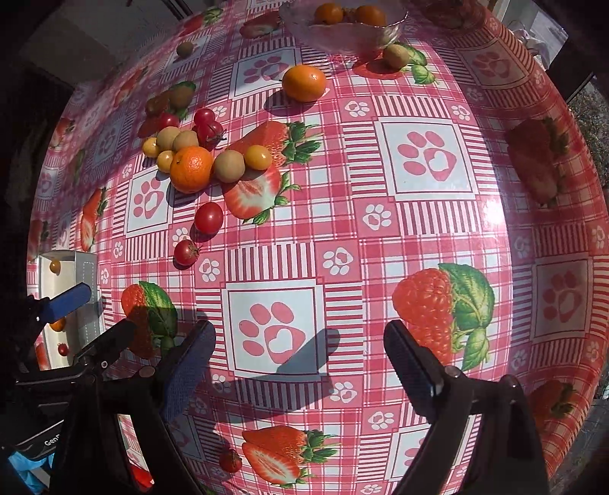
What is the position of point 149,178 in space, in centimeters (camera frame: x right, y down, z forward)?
(-15.6, -8.5, 19.7)

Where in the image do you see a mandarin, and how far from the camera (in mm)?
(191, 169), 151 mm

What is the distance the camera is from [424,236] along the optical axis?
144 mm

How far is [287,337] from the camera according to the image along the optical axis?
0.157 m

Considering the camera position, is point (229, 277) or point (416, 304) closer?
point (416, 304)

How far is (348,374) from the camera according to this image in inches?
5.84

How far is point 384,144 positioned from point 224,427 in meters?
0.272

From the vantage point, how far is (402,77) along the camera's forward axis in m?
0.152

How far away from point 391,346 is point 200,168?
0.169 m

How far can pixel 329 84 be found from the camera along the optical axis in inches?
6.50

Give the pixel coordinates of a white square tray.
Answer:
(86, 266)

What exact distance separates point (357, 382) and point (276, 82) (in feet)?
0.857

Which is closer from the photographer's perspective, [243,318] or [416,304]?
[416,304]

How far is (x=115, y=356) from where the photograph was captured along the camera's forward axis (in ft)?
0.344

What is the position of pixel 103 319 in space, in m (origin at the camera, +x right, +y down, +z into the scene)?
(-0.235, 0.072, 0.202)

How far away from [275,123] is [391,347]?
181 mm

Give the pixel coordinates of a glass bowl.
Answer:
(342, 34)

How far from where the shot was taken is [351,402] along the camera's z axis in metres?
0.146

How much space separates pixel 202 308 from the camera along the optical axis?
174 millimetres
